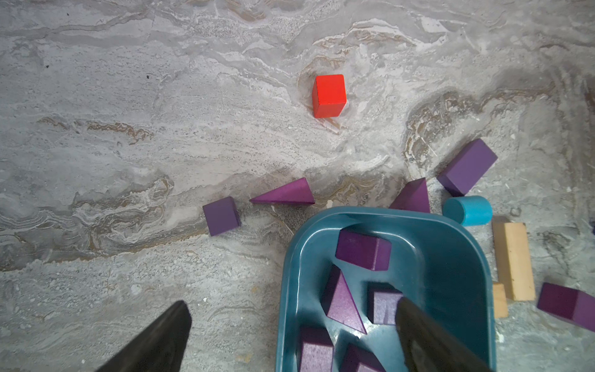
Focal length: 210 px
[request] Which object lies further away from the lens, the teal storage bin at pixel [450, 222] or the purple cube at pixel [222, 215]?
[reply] The purple cube.
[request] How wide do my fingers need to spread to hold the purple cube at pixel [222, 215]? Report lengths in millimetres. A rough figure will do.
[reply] 31 mm.
